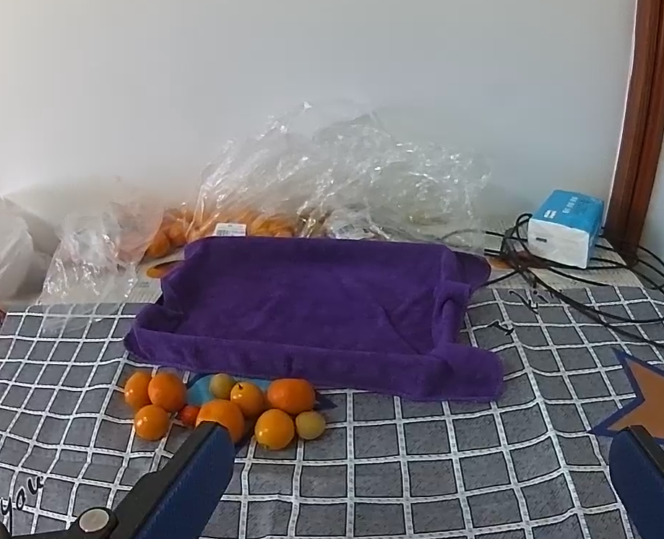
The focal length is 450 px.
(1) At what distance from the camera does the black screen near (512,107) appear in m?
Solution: no black screen in this image
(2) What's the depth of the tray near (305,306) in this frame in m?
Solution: around 0.508 metres
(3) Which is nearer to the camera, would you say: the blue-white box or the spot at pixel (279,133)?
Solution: the blue-white box
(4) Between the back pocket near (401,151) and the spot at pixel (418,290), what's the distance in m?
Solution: not in frame
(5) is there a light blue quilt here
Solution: no
